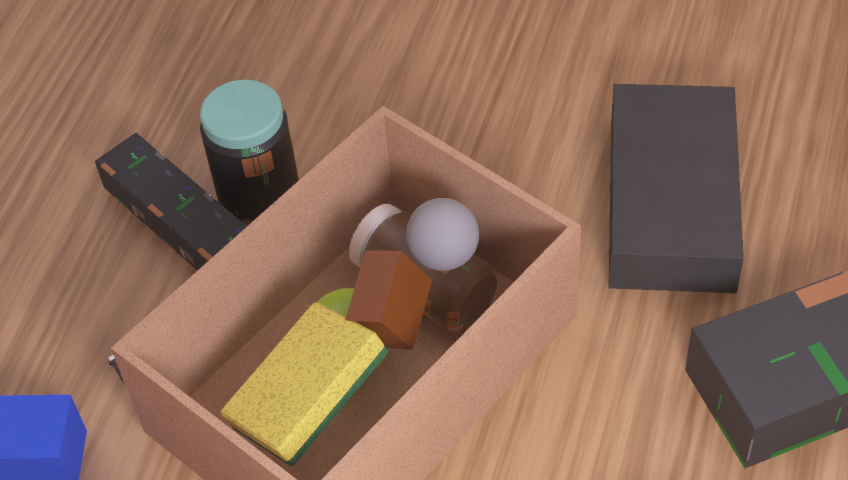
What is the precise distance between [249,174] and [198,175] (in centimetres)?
10.6

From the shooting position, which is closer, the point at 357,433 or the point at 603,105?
the point at 357,433

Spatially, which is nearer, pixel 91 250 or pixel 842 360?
pixel 842 360

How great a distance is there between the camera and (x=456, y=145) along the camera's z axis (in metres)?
1.36

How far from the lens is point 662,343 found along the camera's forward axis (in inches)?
48.17

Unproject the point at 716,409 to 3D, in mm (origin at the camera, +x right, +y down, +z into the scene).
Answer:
(225, 130, 1166)

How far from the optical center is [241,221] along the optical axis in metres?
1.32

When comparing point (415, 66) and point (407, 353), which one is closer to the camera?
point (407, 353)

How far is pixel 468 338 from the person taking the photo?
3.584 feet

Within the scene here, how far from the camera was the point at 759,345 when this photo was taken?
1146 mm

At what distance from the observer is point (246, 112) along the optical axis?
4.109ft

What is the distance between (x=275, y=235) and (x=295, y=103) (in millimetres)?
246

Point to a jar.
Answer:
[247,146]

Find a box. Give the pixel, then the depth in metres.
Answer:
[167,200], 1.292 metres

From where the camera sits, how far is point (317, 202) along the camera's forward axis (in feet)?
3.99

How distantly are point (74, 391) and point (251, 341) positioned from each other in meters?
0.15

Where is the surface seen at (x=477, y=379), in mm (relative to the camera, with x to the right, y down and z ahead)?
(40, 105, 1142)

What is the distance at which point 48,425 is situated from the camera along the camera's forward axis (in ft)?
3.75

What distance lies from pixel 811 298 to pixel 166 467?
0.52 metres
